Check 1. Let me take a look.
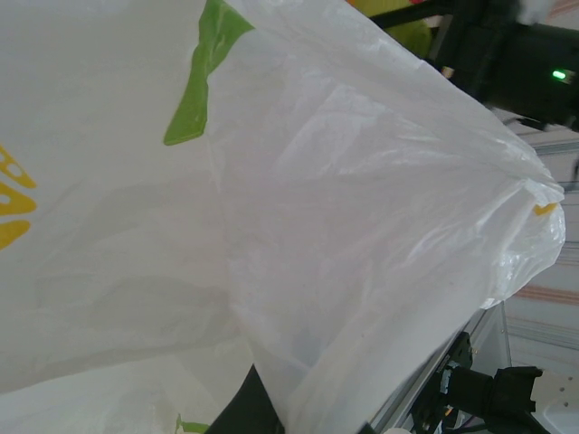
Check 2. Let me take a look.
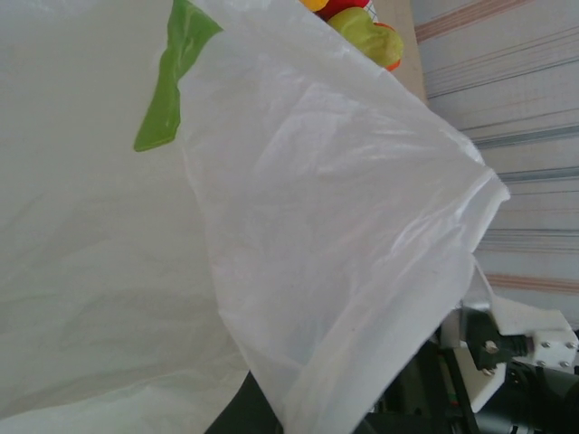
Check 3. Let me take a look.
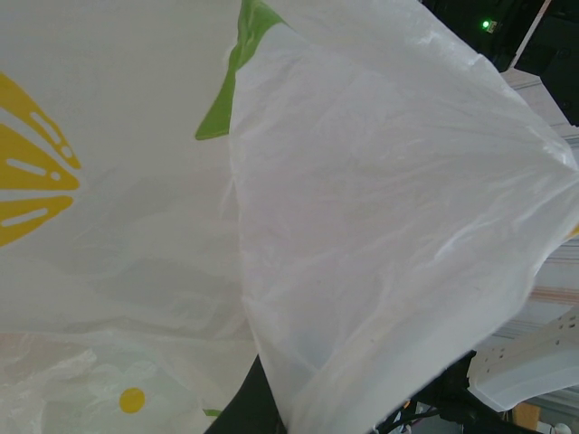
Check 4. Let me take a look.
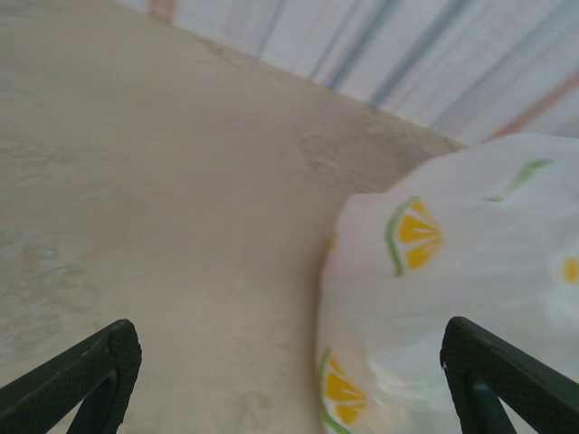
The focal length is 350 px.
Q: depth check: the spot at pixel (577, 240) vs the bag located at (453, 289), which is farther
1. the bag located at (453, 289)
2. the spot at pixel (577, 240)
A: 1
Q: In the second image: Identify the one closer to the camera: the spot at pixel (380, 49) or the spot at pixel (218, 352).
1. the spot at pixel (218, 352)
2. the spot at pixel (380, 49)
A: 1
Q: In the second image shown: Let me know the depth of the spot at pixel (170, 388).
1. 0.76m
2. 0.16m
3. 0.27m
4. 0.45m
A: 3
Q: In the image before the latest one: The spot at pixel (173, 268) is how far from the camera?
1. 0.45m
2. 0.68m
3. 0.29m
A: 3
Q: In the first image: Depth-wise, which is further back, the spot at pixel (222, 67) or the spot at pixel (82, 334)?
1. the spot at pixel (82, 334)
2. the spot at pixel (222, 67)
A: 2
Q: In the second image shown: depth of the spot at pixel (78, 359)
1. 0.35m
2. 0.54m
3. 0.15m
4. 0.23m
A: 4
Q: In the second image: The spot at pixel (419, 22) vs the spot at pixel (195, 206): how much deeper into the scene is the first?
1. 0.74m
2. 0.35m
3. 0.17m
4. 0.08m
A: 2
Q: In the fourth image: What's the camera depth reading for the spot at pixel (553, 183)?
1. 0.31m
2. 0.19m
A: 2
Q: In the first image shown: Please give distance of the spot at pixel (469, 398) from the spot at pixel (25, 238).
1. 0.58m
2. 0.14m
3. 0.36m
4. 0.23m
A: 1
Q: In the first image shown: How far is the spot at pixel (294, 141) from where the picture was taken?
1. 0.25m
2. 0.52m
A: 1
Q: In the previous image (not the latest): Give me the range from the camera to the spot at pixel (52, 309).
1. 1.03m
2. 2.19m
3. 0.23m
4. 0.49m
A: 3
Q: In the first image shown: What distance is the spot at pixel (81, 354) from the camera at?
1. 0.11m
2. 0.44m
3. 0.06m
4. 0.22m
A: 4
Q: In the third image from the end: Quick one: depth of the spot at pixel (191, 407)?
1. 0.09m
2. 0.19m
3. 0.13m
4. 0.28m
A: 4
